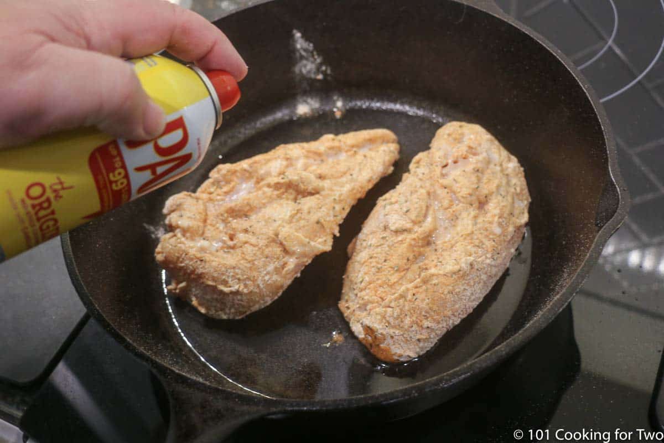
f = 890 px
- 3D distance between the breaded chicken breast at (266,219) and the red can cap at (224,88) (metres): 0.113
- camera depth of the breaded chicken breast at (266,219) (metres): 0.544
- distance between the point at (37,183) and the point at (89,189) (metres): 0.025
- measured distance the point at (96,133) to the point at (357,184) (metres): 0.199
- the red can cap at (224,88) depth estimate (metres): 0.453
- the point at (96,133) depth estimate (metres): 0.412
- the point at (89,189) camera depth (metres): 0.415
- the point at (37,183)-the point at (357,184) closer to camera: point at (37,183)
